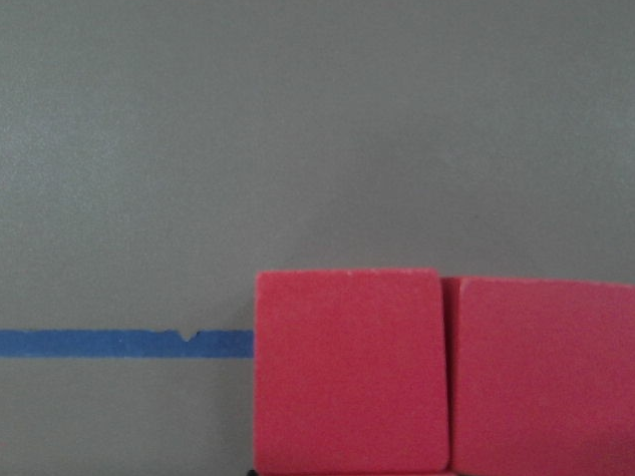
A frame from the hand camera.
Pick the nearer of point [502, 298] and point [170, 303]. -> point [502, 298]
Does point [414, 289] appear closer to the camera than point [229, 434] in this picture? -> yes
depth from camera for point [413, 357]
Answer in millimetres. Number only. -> 120
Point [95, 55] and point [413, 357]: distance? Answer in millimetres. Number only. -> 163
